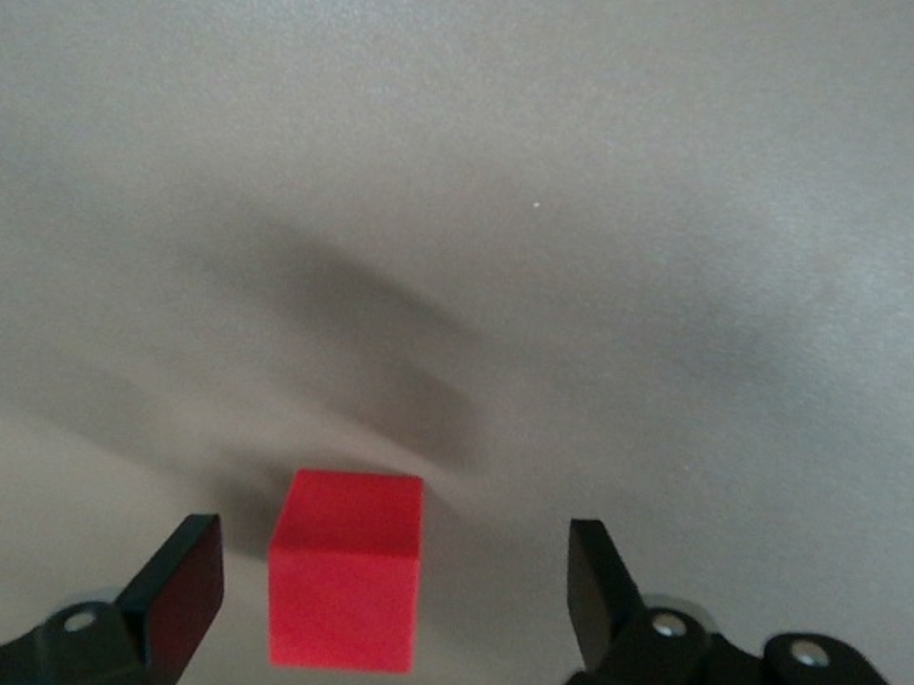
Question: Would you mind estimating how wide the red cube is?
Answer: 34 millimetres

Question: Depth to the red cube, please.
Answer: 150 millimetres

